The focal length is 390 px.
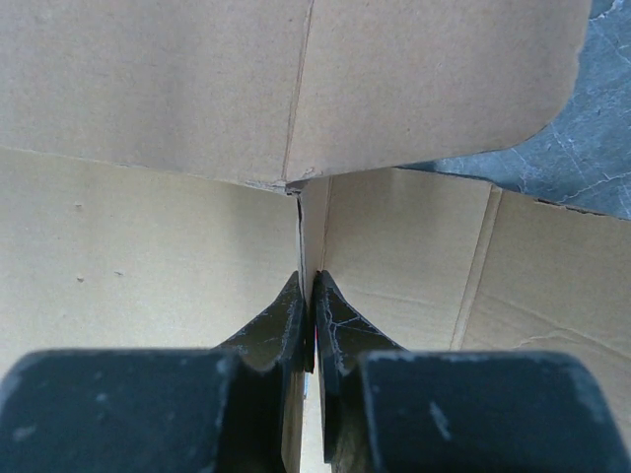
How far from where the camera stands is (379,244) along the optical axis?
0.155 m

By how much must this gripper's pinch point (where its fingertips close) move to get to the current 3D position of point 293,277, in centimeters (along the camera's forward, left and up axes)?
(-1.4, 0.6, 0.3)

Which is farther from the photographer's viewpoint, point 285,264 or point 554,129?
point 285,264

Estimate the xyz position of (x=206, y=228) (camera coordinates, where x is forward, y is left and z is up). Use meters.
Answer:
(0.168, 0.048, 0.004)

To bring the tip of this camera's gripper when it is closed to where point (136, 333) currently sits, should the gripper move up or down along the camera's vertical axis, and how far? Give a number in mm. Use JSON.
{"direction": "down", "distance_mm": 32}

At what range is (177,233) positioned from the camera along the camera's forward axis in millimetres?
172

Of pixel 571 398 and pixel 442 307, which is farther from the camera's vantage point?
pixel 442 307

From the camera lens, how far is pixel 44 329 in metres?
0.207

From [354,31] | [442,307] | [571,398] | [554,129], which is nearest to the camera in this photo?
[571,398]

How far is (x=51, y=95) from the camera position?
102mm

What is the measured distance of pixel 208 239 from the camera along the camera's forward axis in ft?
0.557

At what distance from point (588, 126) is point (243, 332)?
0.428 feet

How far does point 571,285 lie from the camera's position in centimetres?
14.2

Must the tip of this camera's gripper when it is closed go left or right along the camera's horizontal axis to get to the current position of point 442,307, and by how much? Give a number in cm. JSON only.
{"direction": "right", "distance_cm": 5.4}

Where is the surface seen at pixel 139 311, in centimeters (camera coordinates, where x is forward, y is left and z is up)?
(19.1, 8.8, -3.7)

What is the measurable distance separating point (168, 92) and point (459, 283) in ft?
0.407

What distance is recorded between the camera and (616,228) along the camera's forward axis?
0.133 metres

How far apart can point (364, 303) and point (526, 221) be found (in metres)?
0.071

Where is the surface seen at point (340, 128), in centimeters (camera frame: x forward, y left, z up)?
(9.2, -0.6, 2.6)

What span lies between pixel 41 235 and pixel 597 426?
22.2 cm

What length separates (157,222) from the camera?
0.172 meters

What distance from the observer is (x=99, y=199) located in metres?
0.174

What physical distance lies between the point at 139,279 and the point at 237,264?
52mm

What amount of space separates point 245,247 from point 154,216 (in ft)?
0.144

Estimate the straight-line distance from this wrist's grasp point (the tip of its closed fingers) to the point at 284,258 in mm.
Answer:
22

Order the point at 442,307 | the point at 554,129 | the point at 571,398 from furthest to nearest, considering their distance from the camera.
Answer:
the point at 442,307 > the point at 554,129 > the point at 571,398

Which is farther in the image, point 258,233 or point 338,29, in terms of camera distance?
point 258,233
